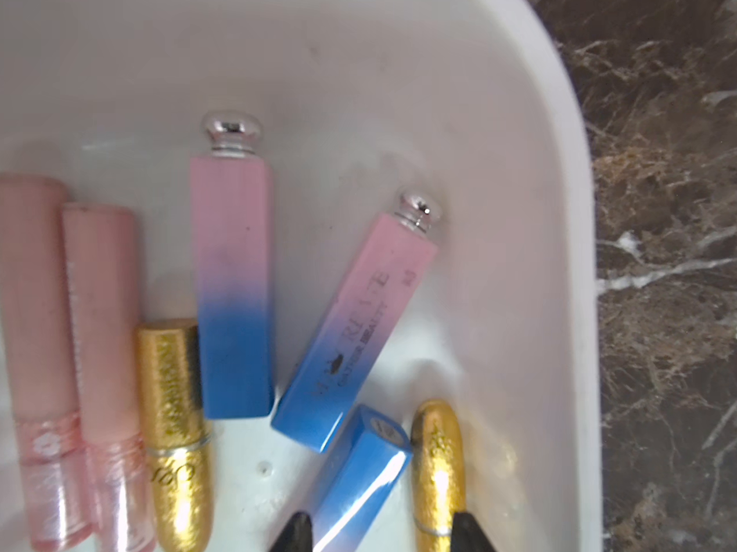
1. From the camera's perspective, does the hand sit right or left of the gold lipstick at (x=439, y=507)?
left
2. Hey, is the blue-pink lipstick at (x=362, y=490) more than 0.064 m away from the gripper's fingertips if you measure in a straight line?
No.
